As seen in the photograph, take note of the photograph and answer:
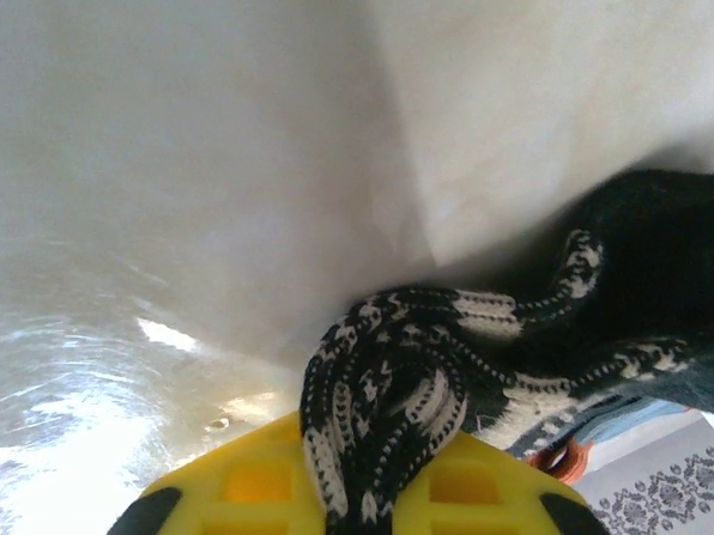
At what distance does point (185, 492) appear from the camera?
0.205ft

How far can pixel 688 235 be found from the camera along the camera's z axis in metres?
0.075

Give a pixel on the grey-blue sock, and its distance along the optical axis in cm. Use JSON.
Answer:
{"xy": [621, 421], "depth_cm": 25.6}

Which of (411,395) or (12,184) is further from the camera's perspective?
(411,395)

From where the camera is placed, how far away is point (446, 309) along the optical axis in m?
0.073

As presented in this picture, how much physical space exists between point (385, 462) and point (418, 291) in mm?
26

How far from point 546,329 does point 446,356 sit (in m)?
0.020

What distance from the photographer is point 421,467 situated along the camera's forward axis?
0.226ft

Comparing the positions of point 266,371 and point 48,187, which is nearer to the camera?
point 48,187

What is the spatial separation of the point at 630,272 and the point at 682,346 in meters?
0.014

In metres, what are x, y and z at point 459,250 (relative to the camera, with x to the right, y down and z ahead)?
(0.017, -0.003, 0.076)

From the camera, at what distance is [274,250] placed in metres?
0.060

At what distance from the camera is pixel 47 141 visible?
39 millimetres

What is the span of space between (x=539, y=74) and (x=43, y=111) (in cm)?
5.0

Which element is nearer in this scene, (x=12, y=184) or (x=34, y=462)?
(x=12, y=184)

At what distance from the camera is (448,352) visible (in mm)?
74

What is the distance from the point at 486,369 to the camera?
7.5 cm

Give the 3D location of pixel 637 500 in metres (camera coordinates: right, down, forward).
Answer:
(0.424, 0.353, 0.705)
